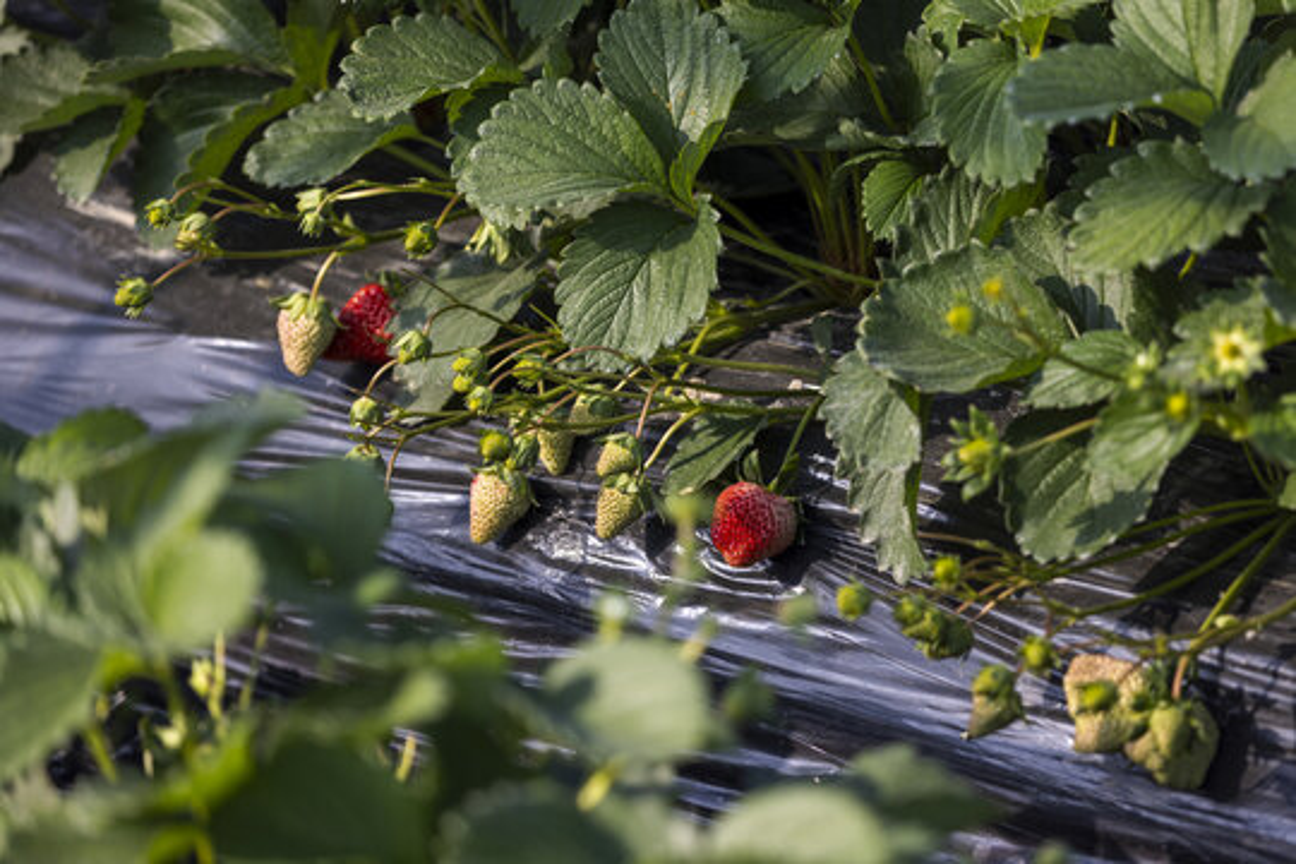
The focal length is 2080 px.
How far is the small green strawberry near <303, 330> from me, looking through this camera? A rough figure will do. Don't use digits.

Eighty-four centimetres

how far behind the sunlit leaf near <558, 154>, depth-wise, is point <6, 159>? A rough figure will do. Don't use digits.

Twenty-four centimetres

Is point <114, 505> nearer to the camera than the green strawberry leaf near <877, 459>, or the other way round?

Point <114, 505>

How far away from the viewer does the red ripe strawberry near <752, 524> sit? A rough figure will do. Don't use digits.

Seventy-five centimetres

